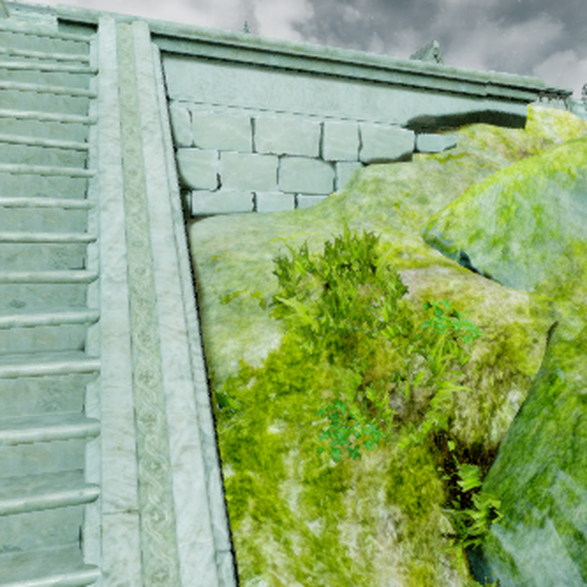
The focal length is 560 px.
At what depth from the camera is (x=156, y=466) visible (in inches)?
116

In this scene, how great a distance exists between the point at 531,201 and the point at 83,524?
4819mm

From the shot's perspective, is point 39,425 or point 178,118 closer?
point 39,425

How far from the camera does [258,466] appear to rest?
3.74 meters

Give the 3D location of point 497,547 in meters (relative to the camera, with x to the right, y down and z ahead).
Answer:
(1.36, 1.69, 3.45)

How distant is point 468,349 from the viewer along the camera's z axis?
4.34 m

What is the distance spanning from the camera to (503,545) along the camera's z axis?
11.2 ft

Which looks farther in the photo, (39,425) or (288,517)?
(288,517)

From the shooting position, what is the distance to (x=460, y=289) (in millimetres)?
4831

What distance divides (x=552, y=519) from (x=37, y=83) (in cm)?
580

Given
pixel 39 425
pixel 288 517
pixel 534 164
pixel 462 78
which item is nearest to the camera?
pixel 39 425

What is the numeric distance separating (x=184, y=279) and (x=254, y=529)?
1.80 m

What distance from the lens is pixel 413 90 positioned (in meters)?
7.73

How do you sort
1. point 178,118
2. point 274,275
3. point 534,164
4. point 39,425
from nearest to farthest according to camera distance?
point 39,425 < point 274,275 < point 534,164 < point 178,118

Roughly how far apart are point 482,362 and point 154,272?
2505 mm

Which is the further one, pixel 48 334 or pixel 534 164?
pixel 534 164

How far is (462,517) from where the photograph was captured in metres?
3.67

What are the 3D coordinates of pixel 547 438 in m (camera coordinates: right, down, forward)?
(1.77, 1.01, 3.64)

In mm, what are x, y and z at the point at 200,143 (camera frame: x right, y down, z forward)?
(-995, -1651, 6803)

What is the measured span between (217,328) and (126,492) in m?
2.04

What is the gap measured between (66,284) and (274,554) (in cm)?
222

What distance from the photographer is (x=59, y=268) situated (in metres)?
4.27

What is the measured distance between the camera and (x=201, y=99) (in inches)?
277
